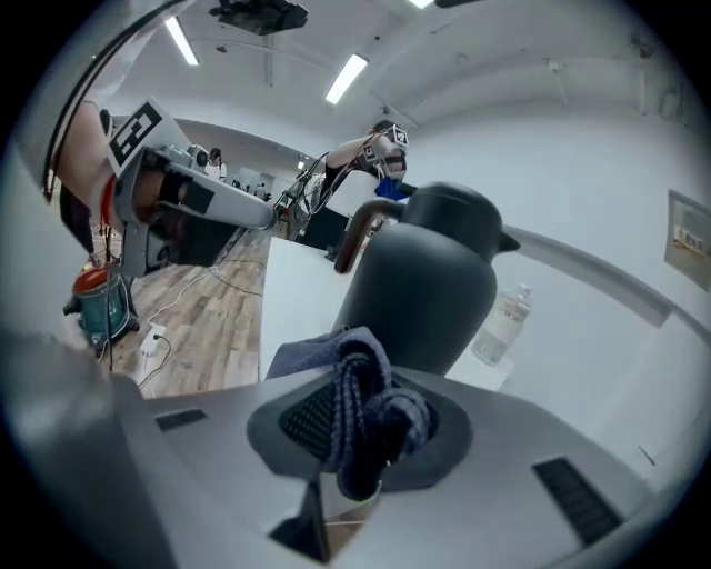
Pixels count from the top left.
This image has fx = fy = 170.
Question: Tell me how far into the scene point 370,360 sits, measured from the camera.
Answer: approximately 90mm

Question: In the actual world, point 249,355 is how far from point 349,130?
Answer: approximately 4865mm

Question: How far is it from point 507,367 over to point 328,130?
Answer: approximately 4906mm

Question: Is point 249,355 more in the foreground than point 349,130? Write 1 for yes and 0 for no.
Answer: 1

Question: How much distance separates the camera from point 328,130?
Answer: approximately 3145mm

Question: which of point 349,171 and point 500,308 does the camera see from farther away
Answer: point 349,171

